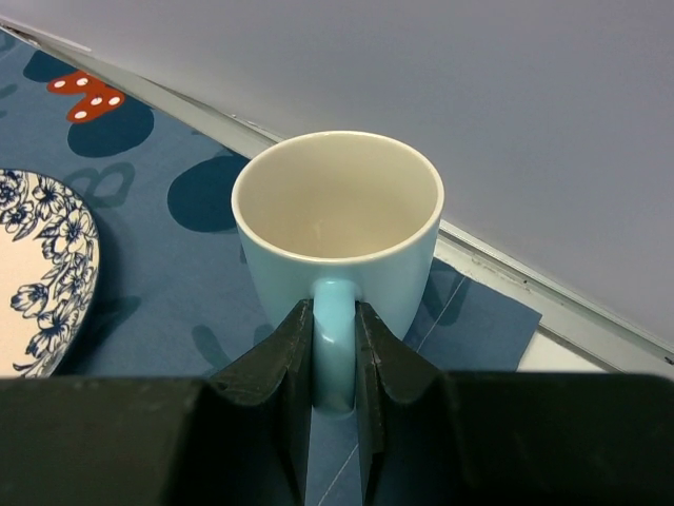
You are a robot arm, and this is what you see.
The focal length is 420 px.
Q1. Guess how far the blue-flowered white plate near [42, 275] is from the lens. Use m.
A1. Approximately 0.257 m

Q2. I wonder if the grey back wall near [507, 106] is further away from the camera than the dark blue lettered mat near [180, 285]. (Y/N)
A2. N

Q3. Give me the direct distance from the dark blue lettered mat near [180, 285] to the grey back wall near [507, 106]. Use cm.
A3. Approximately 20.8 cm

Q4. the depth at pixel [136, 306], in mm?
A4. Approximately 250 mm

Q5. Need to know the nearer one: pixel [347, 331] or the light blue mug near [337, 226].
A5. Pixel [347, 331]

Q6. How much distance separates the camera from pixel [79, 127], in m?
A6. Approximately 0.347 m

